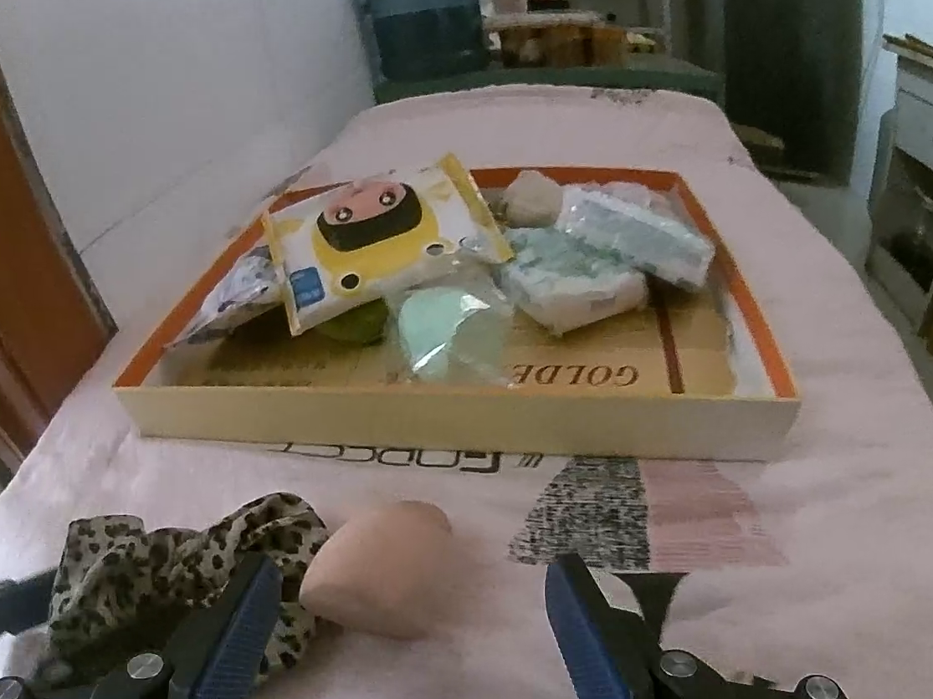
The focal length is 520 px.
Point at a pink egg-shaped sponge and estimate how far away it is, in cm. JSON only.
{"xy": [376, 577], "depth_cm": 13.9}
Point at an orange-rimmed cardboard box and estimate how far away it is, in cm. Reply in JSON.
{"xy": [688, 377], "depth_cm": 20.4}
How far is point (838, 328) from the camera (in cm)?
21.4
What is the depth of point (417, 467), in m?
0.201
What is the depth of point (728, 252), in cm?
21.5
